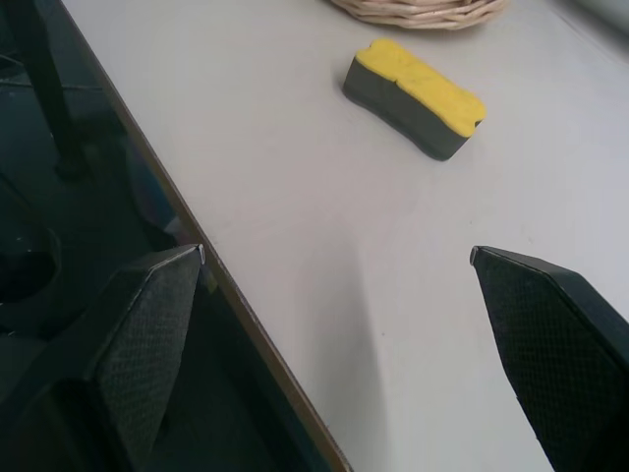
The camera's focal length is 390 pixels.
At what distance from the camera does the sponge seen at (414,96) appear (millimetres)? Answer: 199 mm
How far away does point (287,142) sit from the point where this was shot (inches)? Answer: 7.8 in
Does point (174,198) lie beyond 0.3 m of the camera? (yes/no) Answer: no
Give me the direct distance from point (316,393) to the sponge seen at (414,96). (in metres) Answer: 0.151 m
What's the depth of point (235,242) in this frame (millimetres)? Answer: 161 mm
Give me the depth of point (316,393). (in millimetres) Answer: 134 mm
